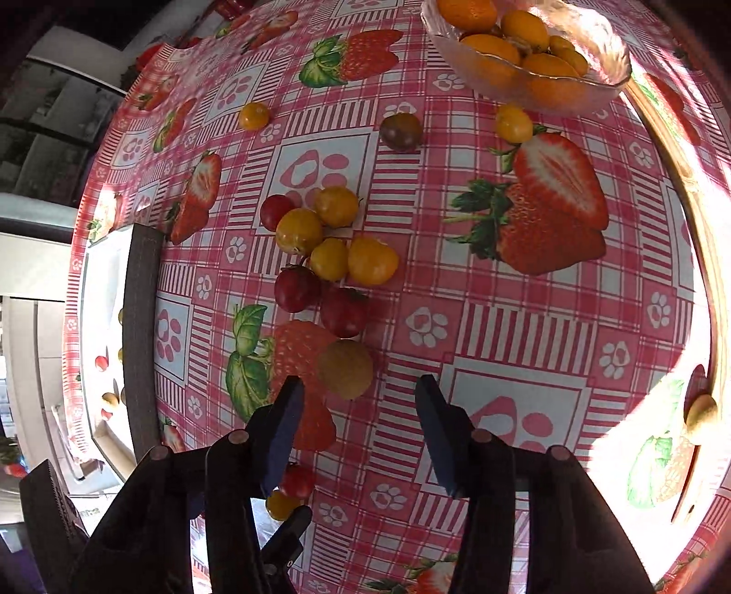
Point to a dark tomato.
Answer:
(401, 131)

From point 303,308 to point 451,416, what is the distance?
0.09m

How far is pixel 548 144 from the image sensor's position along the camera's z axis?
104mm

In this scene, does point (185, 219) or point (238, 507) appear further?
point (185, 219)

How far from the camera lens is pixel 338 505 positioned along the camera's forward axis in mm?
137

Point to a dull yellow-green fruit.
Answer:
(345,369)

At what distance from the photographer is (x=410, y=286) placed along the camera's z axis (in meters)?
0.13

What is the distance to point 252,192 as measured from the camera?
0.17m

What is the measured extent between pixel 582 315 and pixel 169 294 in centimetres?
28.2

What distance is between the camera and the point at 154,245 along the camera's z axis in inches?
8.00

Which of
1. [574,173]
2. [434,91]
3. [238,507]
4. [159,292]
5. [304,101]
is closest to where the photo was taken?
[238,507]

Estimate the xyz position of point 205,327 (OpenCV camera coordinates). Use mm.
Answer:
(-110, 12, 181)

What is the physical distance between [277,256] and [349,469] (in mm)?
127

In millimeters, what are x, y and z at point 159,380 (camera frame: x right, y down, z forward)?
(-183, 64, 206)

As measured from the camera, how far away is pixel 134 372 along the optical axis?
0.19 metres

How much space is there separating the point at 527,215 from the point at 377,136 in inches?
3.66

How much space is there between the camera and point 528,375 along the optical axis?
10.7cm

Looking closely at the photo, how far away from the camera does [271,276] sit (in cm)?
15.9

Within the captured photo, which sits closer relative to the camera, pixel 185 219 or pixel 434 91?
pixel 434 91
